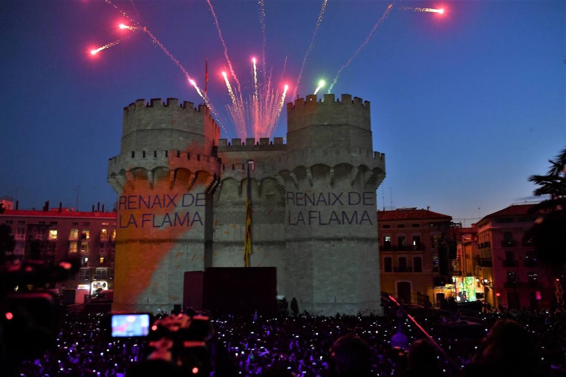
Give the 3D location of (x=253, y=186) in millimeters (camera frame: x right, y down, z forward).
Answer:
(-2289, -148, 34812)

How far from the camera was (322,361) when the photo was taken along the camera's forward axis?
1224cm

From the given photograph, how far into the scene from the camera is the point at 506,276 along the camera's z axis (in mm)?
50375

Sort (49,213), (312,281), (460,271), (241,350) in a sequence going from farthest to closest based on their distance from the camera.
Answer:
(49,213), (460,271), (312,281), (241,350)

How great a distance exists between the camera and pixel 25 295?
9.77 ft

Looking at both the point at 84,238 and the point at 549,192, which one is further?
the point at 84,238

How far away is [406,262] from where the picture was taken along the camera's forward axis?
50969mm

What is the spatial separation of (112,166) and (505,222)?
43.3 meters

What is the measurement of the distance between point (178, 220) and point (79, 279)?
47359mm

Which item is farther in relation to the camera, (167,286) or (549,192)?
(167,286)

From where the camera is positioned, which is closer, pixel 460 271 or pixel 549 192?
pixel 549 192

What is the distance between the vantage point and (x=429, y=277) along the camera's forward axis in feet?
162

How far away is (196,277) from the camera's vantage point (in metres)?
25.5

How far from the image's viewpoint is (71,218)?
234 feet

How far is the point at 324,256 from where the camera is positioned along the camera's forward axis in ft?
101

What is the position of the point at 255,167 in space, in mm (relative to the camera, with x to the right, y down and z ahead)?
(-2164, -1643, 34406)

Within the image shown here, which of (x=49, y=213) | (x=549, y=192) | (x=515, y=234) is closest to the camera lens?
(x=549, y=192)

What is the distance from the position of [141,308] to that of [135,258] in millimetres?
3508

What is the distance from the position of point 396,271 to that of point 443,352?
46.6m

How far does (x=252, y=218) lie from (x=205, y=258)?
15.7 feet

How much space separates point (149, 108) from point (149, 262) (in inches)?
448

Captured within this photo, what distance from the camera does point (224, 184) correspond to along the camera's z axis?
115 ft

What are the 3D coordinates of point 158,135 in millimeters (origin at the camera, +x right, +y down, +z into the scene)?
(-9181, -3873, 32625)
